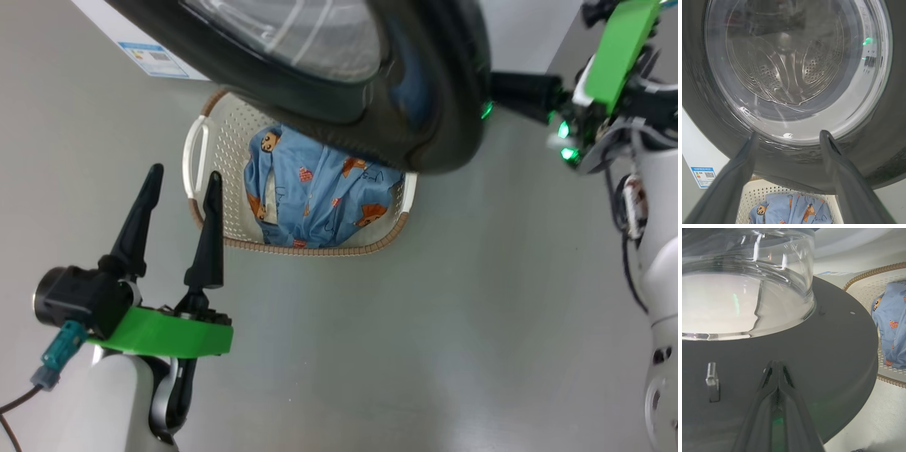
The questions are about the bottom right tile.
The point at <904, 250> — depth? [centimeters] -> 34.9 cm
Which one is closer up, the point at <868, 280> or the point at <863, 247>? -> The point at <863, 247>
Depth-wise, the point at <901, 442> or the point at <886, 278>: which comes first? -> The point at <886, 278>
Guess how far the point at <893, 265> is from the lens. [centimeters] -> 36.6 cm
